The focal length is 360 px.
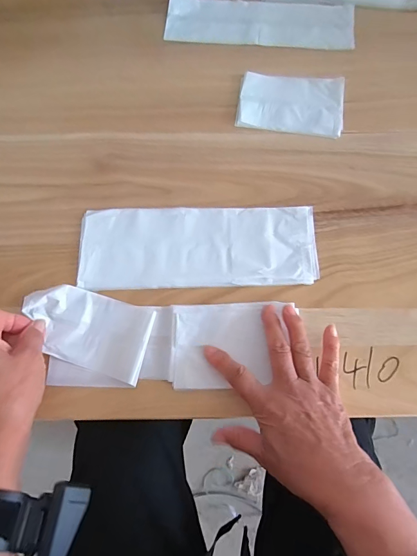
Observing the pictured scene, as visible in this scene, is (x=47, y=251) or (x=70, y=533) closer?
(x=70, y=533)

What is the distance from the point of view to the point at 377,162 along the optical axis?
42.3 centimetres

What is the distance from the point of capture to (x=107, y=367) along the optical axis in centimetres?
36.0

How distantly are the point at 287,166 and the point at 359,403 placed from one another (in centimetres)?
27.0

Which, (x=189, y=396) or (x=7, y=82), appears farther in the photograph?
(x=7, y=82)

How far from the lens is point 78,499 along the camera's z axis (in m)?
0.293

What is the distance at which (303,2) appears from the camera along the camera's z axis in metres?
0.492

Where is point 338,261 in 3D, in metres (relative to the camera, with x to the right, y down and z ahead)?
(0.140, -0.018, 0.389)

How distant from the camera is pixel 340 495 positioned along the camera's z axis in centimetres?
25.7

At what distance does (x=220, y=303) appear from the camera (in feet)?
1.239

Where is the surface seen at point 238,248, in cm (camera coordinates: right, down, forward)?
(3.2, -3.2, 39.2)

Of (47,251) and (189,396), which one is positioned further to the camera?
(47,251)

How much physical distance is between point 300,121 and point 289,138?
0.026 meters

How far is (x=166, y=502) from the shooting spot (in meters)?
0.349

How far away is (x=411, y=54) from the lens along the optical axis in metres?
0.459

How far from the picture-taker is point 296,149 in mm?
434

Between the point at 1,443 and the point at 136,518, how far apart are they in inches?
5.87

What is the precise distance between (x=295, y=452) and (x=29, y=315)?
278 millimetres

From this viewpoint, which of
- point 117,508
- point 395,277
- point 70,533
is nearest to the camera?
point 70,533

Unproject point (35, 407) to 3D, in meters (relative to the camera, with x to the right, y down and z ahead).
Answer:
(-0.143, 0.107, 0.298)

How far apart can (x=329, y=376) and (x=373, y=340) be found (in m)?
0.071

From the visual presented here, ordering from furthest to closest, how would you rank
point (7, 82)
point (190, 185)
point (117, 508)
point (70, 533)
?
point (7, 82)
point (190, 185)
point (117, 508)
point (70, 533)

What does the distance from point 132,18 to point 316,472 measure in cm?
57.9
